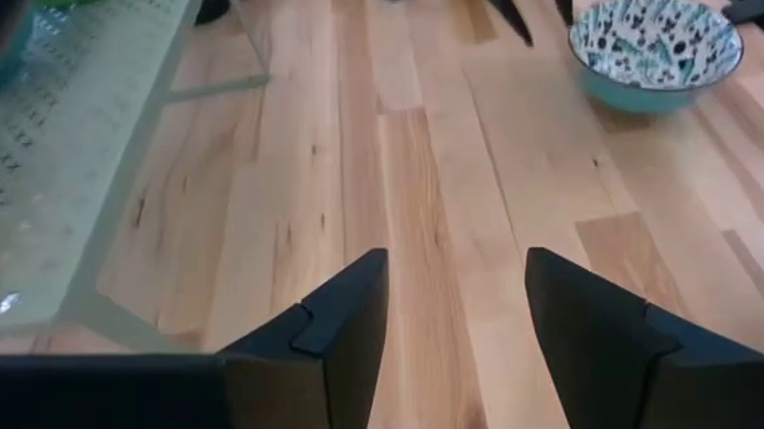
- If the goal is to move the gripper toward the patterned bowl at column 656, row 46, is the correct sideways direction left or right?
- Right.
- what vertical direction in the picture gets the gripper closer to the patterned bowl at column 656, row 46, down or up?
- Up.
